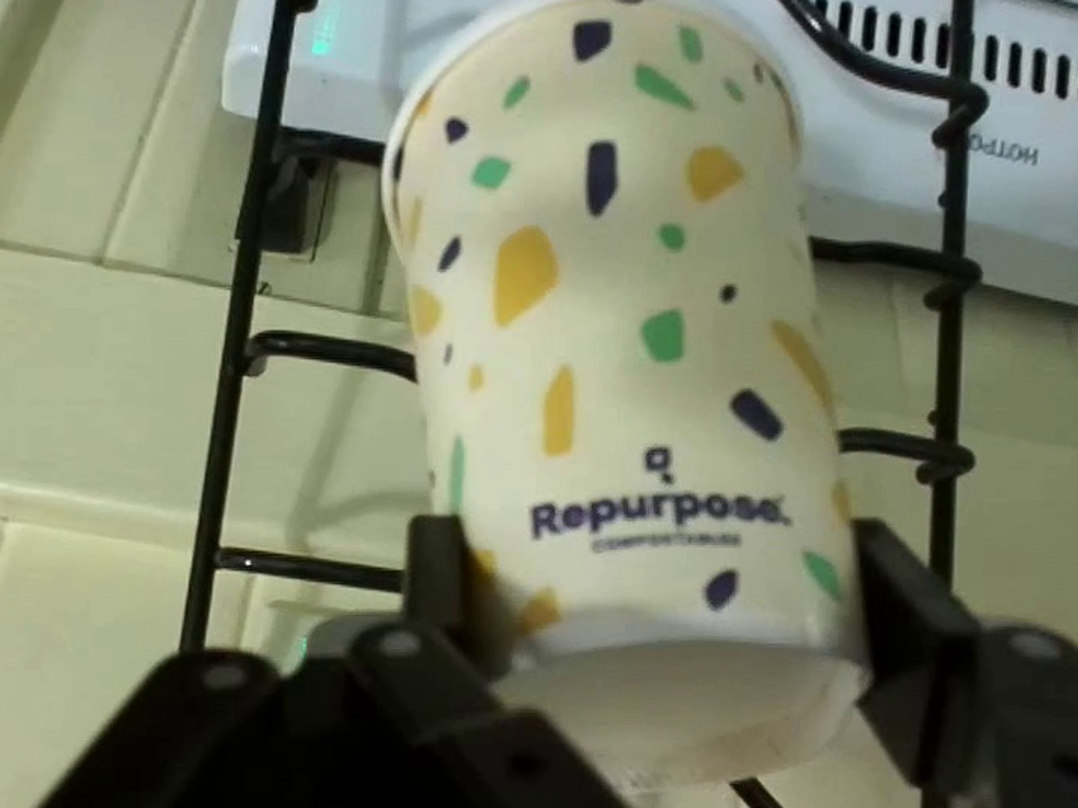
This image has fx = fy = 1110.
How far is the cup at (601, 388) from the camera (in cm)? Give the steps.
True size: about 5.9 cm
Opposite edges: (425, 411), (818, 360)
Apparent size = sqrt((818 - 425)^2 + (411 - 360)^2) = 396 px
Distance from the camera = focal length * true size / apparent size = 1110 * 5.9 / 396 = 16.5 cm
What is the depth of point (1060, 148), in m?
0.446
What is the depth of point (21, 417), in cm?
36.8
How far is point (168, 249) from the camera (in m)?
0.438
